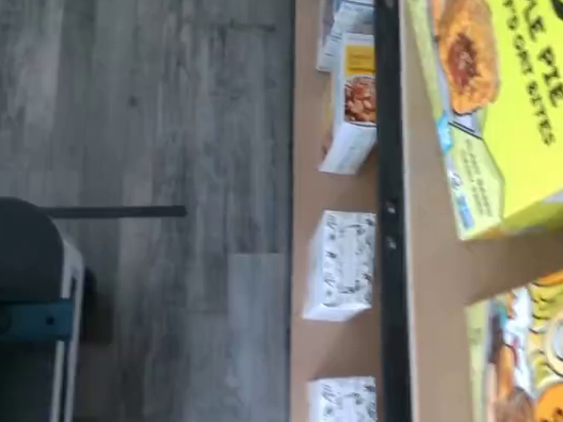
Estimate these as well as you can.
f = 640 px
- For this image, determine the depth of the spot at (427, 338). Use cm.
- 31.2 cm
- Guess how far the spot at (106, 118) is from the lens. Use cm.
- 110.1 cm
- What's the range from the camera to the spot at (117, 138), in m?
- 1.093 m
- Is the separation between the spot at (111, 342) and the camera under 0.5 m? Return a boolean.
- False
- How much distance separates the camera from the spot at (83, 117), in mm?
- 1099 mm
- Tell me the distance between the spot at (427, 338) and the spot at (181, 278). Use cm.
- 76.3 cm
